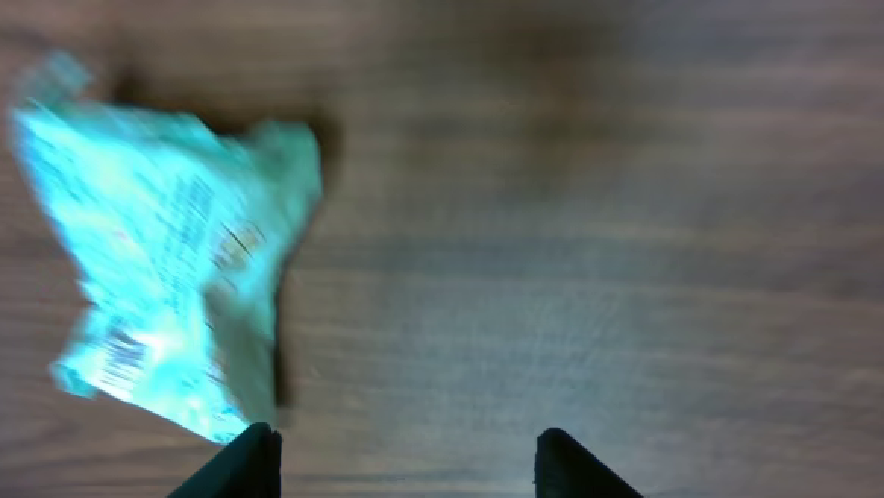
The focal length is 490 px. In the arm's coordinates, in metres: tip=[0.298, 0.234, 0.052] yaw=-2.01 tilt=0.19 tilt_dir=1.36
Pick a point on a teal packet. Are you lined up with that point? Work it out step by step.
Teal packet: pixel (179, 204)
Going straight down, the gripper lands at: (457, 297)
Error right in the image ≈ -0.069 m
Error up in the image ≈ 0.033 m
Image right, in the arm's axes = (cos(yaw), sin(yaw)) = (cos(-2.01), sin(-2.01)) = (-0.425, -0.905)
Image up, in the arm's axes = (-sin(yaw), cos(yaw)) = (0.905, -0.425)
Move = error right × image right + error up × image up = -0.069 × (-0.425, -0.905) + 0.033 × (0.905, -0.425) = (0.059, 0.048) m
Target = tip + move = (0.298, 0.234) + (0.059, 0.048) = (0.357, 0.282) m
Length of the move = √(0.059² + 0.048²) = 0.076 m
Lined up (within 0.02 m)? 0.076 ≥ 0.02, so no
